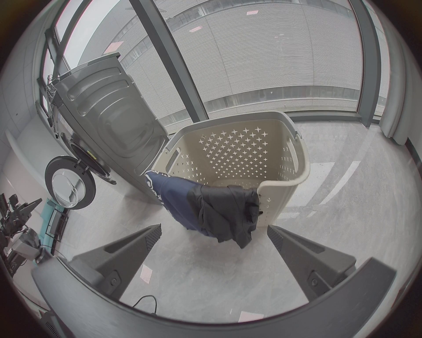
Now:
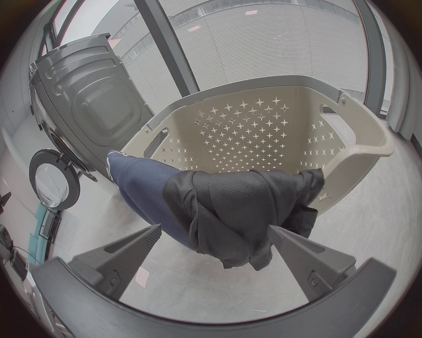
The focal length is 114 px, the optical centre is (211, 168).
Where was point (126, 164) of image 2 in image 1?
[164, 181]
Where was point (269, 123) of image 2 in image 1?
[253, 144]
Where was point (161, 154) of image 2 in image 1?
[176, 167]
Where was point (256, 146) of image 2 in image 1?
[246, 159]
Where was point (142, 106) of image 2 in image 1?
[153, 121]
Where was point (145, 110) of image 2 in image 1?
[156, 124]
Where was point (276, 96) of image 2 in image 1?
[258, 126]
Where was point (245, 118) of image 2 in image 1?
[236, 140]
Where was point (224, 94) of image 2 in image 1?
[220, 124]
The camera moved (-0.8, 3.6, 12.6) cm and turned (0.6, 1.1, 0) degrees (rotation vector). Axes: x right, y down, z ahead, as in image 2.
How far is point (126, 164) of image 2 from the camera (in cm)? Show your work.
Match in image 1: (164, 181)
Lens distortion: too large to triangulate
Depth ~ 12.2 cm
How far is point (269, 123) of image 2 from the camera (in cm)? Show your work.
Match in image 1: (253, 144)
Lens distortion: too large to triangulate
Depth ~ 27.1 cm
